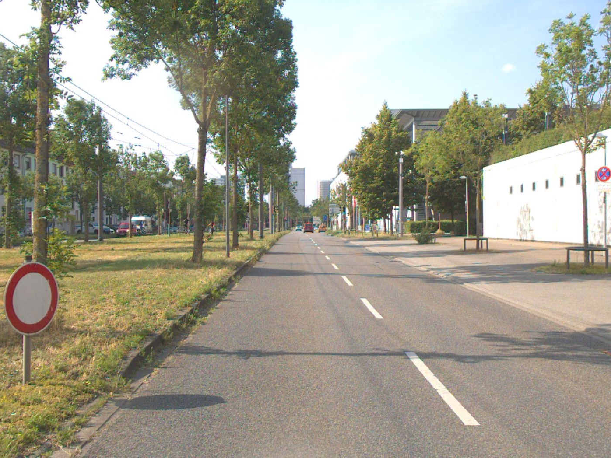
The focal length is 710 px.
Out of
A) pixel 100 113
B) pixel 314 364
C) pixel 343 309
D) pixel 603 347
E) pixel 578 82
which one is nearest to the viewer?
pixel 314 364

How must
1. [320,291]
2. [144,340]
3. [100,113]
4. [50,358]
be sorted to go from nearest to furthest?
[50,358] < [144,340] < [320,291] < [100,113]

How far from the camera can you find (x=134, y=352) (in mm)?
7378

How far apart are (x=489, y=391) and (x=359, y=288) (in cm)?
994

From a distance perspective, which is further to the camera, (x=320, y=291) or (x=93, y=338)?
(x=320, y=291)

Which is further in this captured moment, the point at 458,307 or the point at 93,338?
the point at 458,307

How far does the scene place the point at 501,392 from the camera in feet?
21.5

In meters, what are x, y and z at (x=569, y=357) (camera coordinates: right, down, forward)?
(3.11, 1.44, 8.31)

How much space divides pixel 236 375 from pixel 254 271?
47.7 ft

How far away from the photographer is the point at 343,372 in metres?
7.24

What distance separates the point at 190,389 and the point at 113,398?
2.36 ft

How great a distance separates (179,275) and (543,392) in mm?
11514

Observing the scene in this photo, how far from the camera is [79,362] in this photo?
6769mm

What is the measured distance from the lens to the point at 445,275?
21.2 meters

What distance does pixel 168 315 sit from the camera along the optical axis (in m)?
9.90

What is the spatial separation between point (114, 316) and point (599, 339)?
6.70 meters

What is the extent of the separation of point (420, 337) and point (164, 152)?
2645 inches

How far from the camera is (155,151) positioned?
7343cm

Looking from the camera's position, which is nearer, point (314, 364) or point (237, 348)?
point (314, 364)

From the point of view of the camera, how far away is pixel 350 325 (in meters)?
10.6

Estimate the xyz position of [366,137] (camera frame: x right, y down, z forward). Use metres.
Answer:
(5.59, -8.09, 65.20)

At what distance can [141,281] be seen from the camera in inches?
597

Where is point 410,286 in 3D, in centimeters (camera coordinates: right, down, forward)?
(259, 135, 1743)
